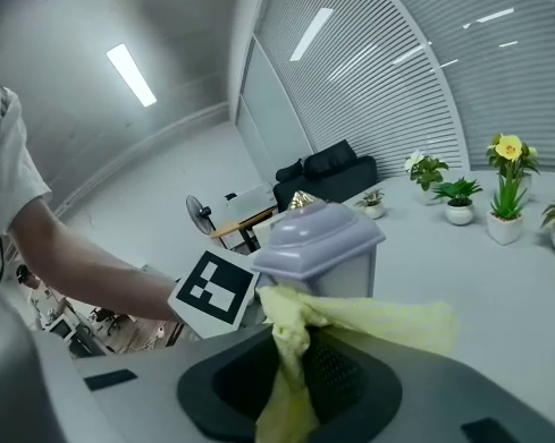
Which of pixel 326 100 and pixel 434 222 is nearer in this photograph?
pixel 434 222

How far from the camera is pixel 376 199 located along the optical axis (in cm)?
43.1

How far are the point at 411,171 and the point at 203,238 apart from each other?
11.506 ft

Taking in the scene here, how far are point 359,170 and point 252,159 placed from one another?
9.293ft

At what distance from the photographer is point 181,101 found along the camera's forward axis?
2.504 metres

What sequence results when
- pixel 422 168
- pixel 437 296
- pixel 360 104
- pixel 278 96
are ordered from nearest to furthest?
pixel 437 296
pixel 422 168
pixel 360 104
pixel 278 96

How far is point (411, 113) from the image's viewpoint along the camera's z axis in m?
0.583

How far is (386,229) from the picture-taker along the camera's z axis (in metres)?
0.382

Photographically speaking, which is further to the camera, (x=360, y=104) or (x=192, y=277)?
(x=360, y=104)

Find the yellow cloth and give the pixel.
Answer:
[385, 318]

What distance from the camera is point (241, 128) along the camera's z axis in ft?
10.107

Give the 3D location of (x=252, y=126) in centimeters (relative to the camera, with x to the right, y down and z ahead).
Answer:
(-39.8, -147.6, 250.6)

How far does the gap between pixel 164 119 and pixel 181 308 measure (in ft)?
12.446

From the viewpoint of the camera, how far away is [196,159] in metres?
3.215

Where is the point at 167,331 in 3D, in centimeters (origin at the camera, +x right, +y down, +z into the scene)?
(-141.0, 133.3, 170.6)

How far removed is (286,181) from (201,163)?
235.4cm

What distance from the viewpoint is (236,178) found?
3.412 metres

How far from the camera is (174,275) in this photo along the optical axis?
320.9 centimetres
